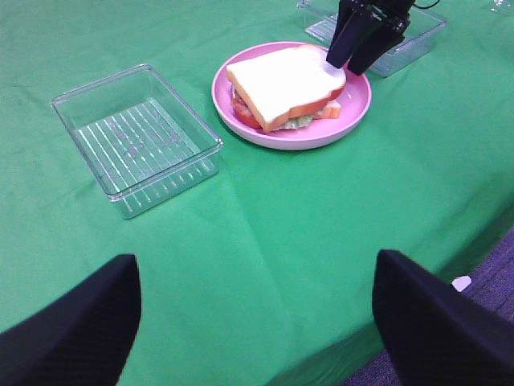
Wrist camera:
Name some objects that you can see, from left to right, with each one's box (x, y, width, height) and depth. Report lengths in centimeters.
clear plastic container: [51, 64, 171, 155], 50.1 cm
pink plate: [212, 41, 160, 109], 53.5 cm
sandwich: [226, 43, 120, 90], 50.3 cm
clear plastic container: [297, 0, 150, 77], 62.9 cm

